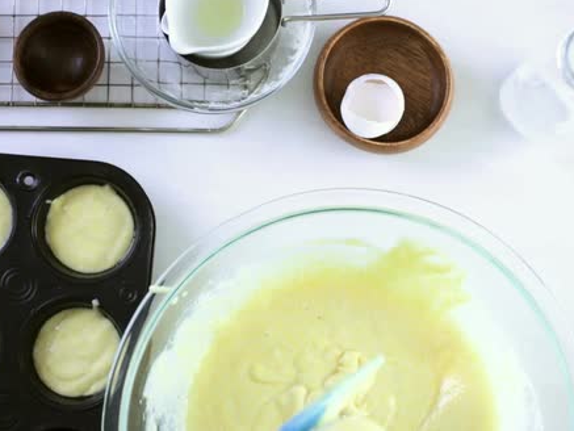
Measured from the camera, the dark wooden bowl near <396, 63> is 83.5 centimetres away.
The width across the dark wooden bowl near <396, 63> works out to 9.3 centimetres.
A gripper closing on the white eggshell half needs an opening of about 4.2 centimetres.
